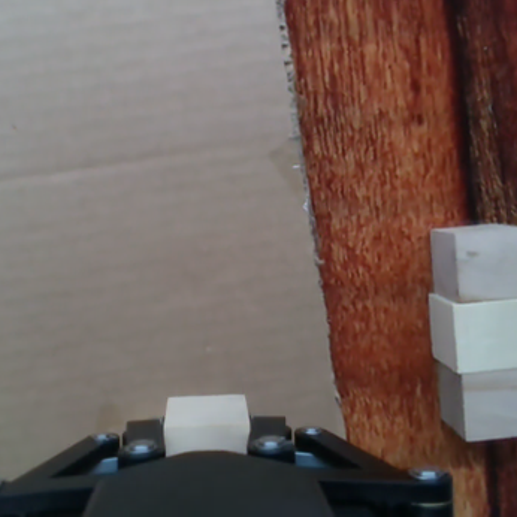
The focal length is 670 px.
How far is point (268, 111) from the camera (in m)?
0.297
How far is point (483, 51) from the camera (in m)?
0.304
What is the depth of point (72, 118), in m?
0.292
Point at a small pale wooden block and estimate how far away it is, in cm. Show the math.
Position in the image: (487, 396)
Edges: (484, 373), (487, 440)
Span in the image = √((487 - 484)² + (440 - 373)²) = 67 px
Physical span ≈ 2.9 cm
Depth = focal length · physical span / span in the image = 670 · 2.9 / 67 = 29.0 cm
